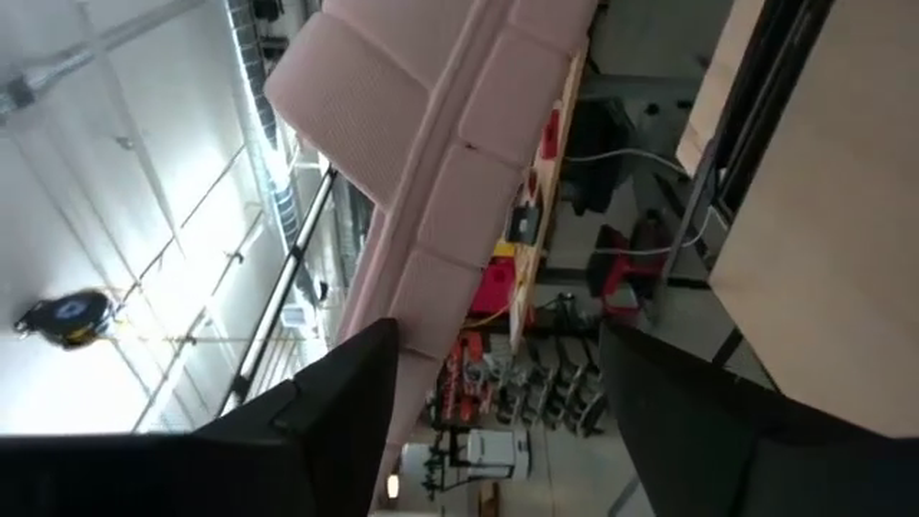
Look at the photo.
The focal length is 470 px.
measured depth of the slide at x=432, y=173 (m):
0.097
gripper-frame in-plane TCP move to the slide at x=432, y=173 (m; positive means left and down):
+0.016, -0.040
